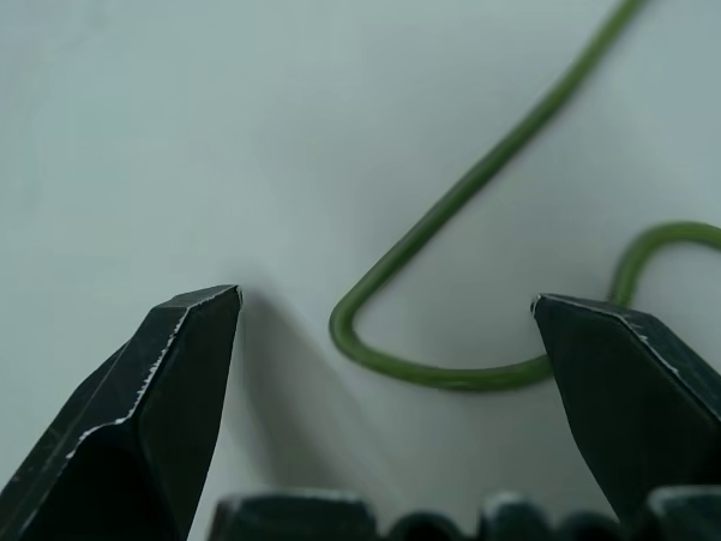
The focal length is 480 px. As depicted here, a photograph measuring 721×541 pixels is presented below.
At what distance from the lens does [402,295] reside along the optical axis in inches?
4.06

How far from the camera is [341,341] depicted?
0.102 metres

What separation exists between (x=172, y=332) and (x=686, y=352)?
0.072 metres

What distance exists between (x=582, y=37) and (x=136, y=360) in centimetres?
12.0

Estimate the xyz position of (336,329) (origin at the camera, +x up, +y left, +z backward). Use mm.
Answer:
(-13, 5, -102)

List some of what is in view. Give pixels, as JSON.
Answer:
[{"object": "wire hanger", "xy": [446, 206]}]

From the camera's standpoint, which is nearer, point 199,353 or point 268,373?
point 199,353

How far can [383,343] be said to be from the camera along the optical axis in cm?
10.1

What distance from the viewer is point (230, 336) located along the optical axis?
8.8 centimetres

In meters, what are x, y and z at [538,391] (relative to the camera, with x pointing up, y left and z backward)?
(-0.024, -0.036, -0.096)

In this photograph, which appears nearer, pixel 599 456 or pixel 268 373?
pixel 599 456

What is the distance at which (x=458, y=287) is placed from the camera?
103 millimetres

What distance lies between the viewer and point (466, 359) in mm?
99

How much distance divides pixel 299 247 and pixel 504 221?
4.6cm

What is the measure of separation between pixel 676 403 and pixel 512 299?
4.3 cm

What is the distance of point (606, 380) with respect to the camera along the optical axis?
0.074m

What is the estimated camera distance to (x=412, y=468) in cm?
9.6
